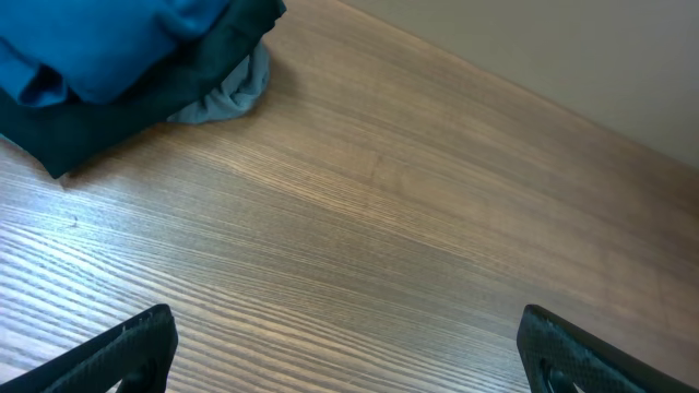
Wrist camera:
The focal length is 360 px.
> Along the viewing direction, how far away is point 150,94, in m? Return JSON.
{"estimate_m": 0.319}
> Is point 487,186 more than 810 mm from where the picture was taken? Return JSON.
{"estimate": false}
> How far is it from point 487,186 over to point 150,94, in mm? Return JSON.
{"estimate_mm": 425}
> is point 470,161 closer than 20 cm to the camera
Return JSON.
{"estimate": false}
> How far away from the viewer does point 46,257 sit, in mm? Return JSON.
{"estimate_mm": 289}
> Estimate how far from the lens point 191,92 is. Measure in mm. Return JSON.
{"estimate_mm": 338}
